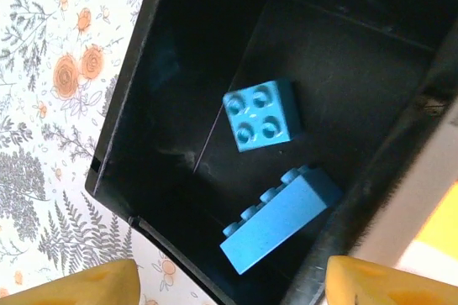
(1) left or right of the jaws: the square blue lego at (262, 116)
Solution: Right.
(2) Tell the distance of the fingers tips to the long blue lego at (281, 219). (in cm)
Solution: 7.0 cm.
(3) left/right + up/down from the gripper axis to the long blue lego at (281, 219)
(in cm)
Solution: 2.5 cm right; 2.7 cm down.
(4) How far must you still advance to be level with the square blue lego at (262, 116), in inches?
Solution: 3.6 in.
